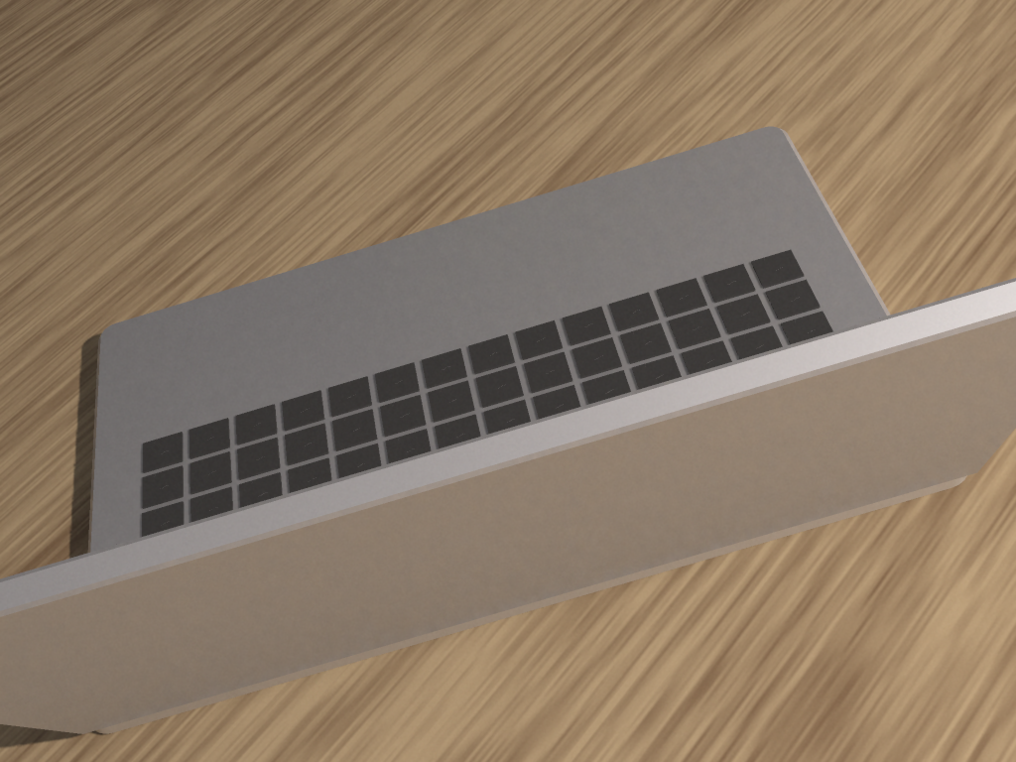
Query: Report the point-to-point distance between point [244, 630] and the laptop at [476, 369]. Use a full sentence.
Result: Between point [244, 630] and the laptop at [476, 369], the distance is 0.191 m.
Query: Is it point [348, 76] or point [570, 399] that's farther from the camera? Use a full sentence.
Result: Of point [348, 76] and point [570, 399], the one farther from the camera is point [348, 76].
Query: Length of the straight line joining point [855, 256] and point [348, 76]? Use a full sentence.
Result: From point [855, 256] to point [348, 76] it is 0.314 m.
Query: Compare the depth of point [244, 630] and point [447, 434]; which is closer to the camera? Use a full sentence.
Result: From the camera's viewpoint, the closer of point [244, 630] and point [447, 434] is point [244, 630].
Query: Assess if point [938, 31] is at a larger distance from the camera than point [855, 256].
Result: Yes.
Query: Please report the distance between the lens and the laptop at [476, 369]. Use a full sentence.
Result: From the lens, the laptop at [476, 369] is about 0.574 m away.
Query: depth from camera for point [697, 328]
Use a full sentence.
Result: Seen from the camera, point [697, 328] lies at a depth of 0.561 m.
